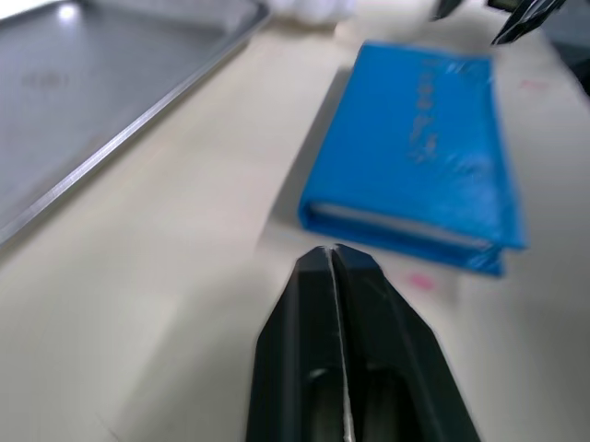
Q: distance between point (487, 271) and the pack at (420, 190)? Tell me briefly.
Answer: 4.4 centimetres
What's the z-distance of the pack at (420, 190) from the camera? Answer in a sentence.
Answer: That's 14.8 centimetres.
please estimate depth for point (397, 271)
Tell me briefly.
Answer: Roughly 15.0 centimetres from the viewpoint.
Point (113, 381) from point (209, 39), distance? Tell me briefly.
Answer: Around 26.7 centimetres, point to point.
